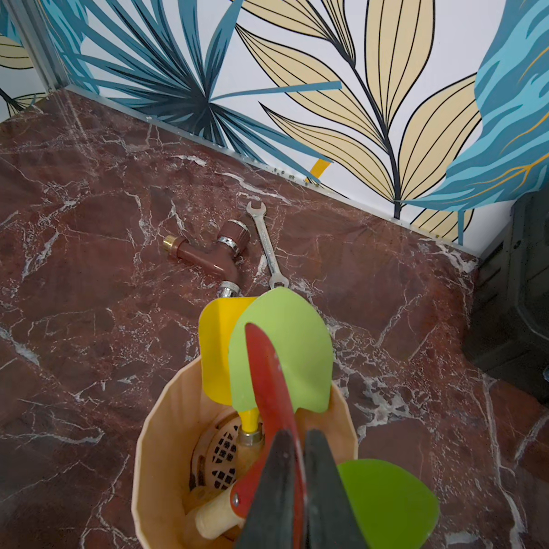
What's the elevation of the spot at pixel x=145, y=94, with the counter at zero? Its height is 2.1 centimeters.
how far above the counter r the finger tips The tips are 23.6 centimeters up.
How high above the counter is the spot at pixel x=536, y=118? It's 17.9 centimeters up.
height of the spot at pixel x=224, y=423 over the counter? It's 2.4 centimeters up.
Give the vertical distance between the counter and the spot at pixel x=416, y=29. Its height is 21.9 centimeters.
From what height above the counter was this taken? The camera is at 34.2 centimeters.
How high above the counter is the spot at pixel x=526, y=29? Its height is 24.7 centimeters.
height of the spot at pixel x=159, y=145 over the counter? It's 0.0 centimeters up.
